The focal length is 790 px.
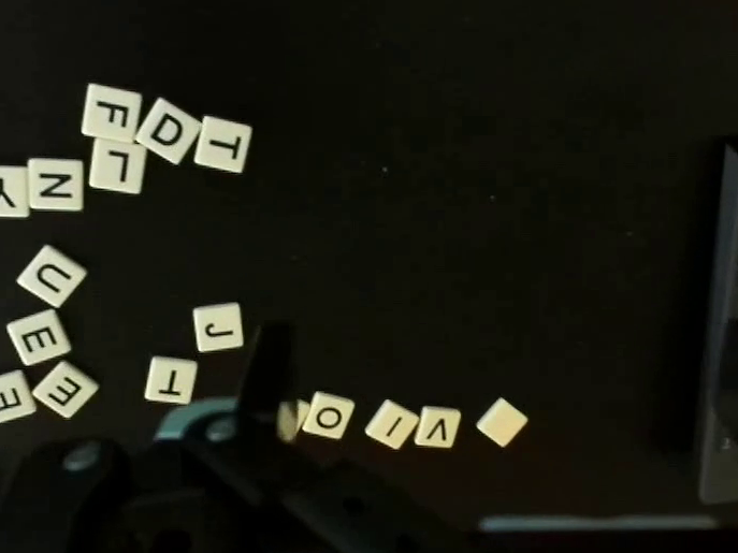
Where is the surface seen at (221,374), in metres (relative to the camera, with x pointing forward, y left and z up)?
(0.341, 0.064, -0.042)

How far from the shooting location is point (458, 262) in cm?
35.2

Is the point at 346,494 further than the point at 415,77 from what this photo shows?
No

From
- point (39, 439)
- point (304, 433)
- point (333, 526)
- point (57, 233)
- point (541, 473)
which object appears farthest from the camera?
point (541, 473)

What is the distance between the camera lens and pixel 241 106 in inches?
12.04

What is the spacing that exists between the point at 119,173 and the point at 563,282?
20.3 cm

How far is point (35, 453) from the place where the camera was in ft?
0.36

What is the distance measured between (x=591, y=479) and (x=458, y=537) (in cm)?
34.9

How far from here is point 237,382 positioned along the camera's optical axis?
1.131 feet

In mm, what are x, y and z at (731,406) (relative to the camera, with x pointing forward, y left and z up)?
(157, -71, -26)

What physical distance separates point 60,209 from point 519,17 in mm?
199

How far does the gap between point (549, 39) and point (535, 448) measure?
19.8cm

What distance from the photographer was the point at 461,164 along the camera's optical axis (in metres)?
0.34

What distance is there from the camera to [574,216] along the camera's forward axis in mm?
358

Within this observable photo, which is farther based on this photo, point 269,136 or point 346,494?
point 269,136

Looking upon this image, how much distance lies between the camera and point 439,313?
35.8 cm

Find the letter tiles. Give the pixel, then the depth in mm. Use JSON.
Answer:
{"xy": [329, 417], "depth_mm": 362}

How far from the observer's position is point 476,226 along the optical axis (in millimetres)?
348
